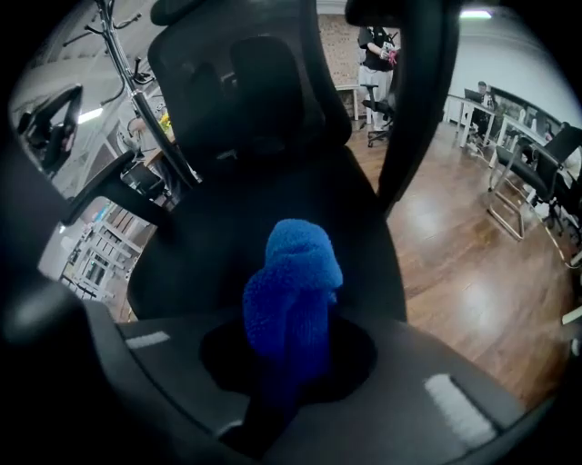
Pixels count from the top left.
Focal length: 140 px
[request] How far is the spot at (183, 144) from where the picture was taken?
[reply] about 294mm
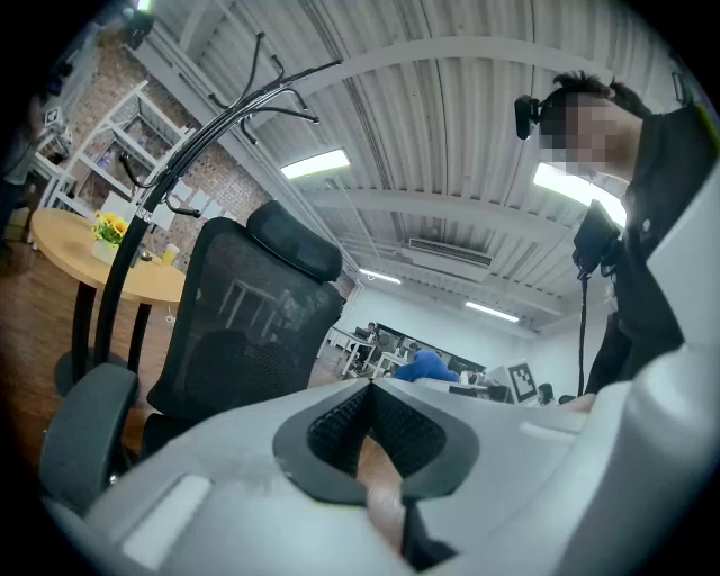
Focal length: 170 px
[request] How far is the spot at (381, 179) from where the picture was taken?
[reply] about 2387mm
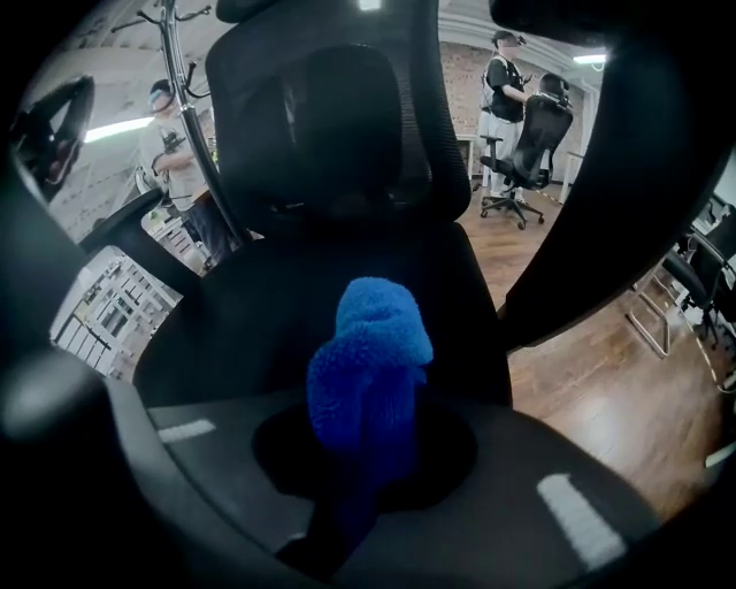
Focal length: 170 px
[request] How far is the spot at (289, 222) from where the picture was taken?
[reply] about 344mm
